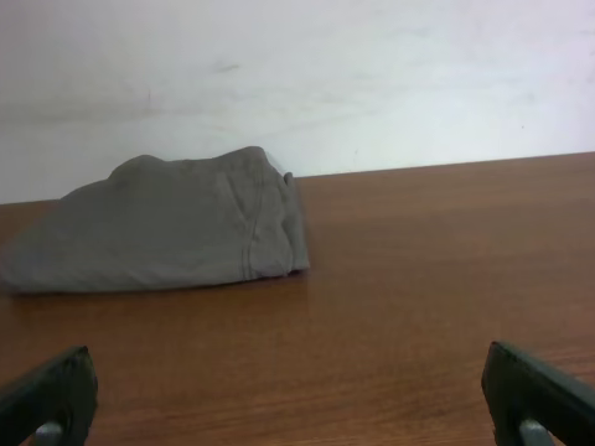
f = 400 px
The range from the camera to the spot at (366,22) is 0.54 meters.
The spot at (244,216) is at a depth of 0.46 meters.
In the depth comparison of the spot at (193,228) and the spot at (492,114), the closer one is the spot at (193,228).
